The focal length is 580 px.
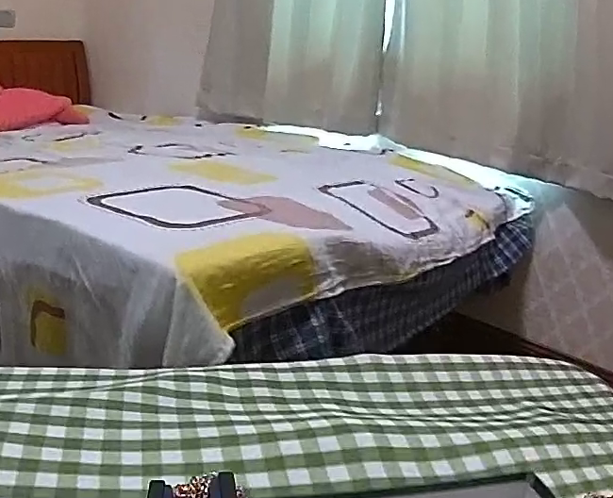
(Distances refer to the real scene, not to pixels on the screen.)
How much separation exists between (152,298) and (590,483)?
460mm

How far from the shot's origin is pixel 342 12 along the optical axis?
189.3cm

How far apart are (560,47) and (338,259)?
122.7 centimetres

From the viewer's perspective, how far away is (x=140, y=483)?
35.0cm

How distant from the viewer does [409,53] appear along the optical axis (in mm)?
1813

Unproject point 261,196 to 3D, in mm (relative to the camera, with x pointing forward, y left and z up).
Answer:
(989, 75, 90)

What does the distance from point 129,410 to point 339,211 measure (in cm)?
64.6

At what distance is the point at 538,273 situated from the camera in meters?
1.778

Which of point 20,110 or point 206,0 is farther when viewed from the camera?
point 206,0

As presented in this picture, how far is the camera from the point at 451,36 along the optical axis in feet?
5.648

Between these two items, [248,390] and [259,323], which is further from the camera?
[259,323]

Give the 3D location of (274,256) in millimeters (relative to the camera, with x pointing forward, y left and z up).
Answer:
(689, 37, -8)

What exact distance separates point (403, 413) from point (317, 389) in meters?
0.085

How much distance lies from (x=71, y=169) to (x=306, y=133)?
112.4cm

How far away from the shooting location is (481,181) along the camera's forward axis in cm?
179.0

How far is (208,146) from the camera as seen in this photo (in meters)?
1.585

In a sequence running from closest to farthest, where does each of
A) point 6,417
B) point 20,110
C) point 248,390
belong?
point 6,417
point 248,390
point 20,110

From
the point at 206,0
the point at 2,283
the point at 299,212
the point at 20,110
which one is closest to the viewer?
the point at 2,283

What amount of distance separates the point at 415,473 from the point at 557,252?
60.09 inches

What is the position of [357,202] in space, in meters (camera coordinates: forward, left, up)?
(1.145, -0.103, 0.093)

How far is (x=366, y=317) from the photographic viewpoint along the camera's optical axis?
3.052ft

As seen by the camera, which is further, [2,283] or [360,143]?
[360,143]

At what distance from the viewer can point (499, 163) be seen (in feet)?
5.561
